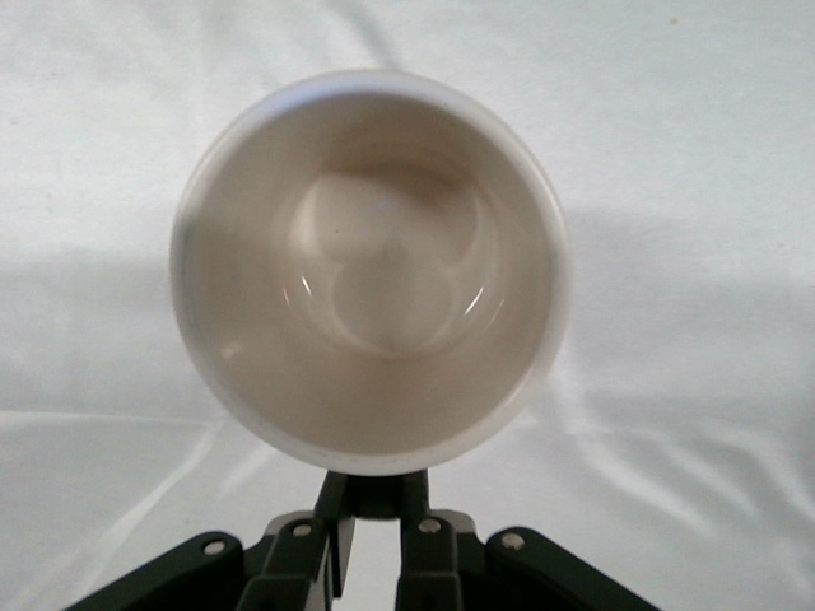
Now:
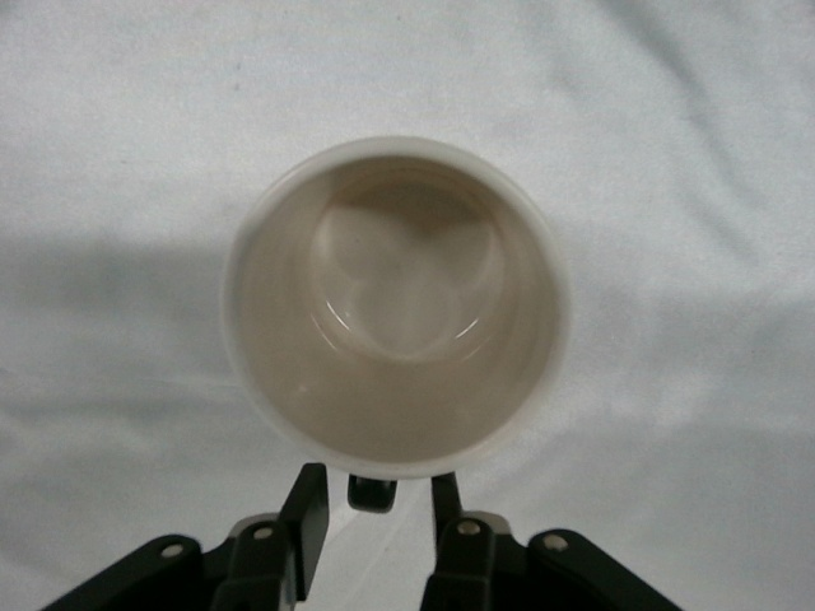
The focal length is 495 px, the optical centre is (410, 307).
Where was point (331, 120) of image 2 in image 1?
[96, 232]
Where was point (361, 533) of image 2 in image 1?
[150, 511]
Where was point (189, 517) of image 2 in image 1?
[29, 507]
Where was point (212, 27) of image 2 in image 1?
[10, 175]
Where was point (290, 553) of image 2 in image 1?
on the gripper
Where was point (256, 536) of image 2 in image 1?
on the gripper
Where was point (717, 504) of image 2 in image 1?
hidden
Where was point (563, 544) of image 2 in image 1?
on the gripper
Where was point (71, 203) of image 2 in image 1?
out of view
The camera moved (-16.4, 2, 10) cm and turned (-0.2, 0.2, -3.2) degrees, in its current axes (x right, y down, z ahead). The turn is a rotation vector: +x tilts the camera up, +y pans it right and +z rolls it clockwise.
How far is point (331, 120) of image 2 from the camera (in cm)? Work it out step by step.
Same point in image 1: (96, 232)
Lens distortion: small
Without the rotation = (96, 232) rotated by (0.2, -0.2, 3.2) degrees = (98, 213)
Disparity in x = 98 − 331 = -233 px
Pixels from centre = 98 − 410 = -312 px
Depth = (focal length × move right − pixels from centre × move ahead) ÷ disparity = (495 × (-16.4) − (-312) × 10) ÷ (-233) = (-8118 − (-3120)) ÷ (-233) = -4998 ÷ (-233) = 21.5 cm
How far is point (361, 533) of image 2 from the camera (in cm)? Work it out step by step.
Same point in image 1: (150, 511)
Lens distortion: small
Without the rotation = (150, 511) rotated by (0.2, -0.2, 3.2) degrees = (137, 494)
Disparity in x = 137 − 361 = -224 px
Pixels from centre = 137 − 410 = -273 px
Depth = (focal length × move right − pixels from centre × move ahead) ÷ disparity = (495 × (-16.4) − (-273) × 10) ÷ (-224) = (-8118 − (-2730)) ÷ (-224) = -5388 ÷ (-224) = 24.1 cm
